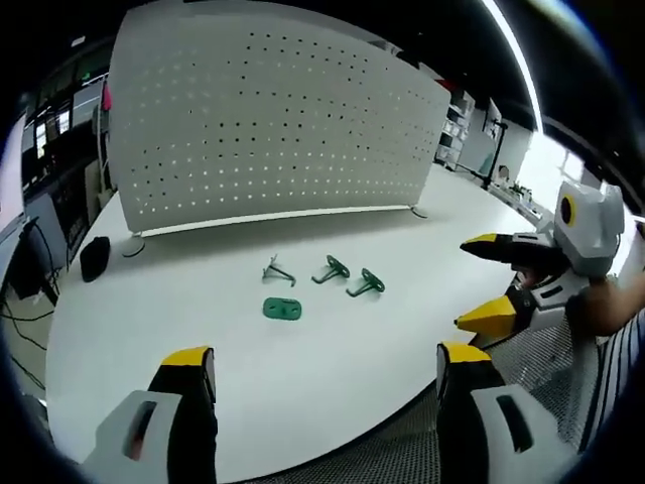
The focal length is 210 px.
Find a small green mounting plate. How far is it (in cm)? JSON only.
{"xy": [276, 308], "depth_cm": 23.6}
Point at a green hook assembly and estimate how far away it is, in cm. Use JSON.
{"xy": [339, 269], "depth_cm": 30.2}
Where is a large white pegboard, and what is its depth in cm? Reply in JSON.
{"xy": [247, 113], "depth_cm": 26.2}
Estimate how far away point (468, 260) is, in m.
0.41
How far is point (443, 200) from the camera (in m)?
0.76
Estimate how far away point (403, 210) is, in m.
0.56
